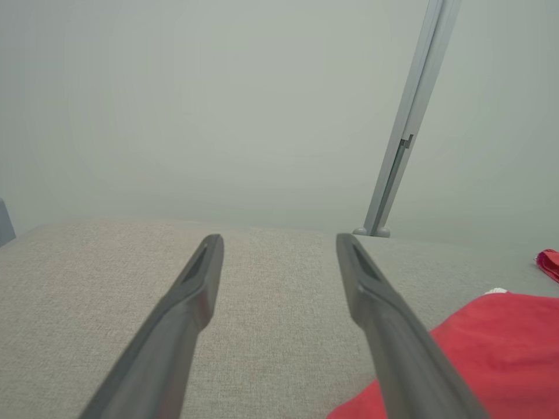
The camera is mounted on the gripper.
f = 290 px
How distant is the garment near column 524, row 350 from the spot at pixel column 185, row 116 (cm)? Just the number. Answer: 64.0
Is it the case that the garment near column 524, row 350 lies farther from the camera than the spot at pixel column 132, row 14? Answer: no
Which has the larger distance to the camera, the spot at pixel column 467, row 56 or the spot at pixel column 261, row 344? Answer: spot at pixel column 467, row 56
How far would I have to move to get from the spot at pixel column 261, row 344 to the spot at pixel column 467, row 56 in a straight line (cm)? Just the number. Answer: 71.8
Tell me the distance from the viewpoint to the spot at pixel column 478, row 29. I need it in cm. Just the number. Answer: 58.2
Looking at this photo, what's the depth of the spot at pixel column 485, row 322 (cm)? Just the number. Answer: 22.2
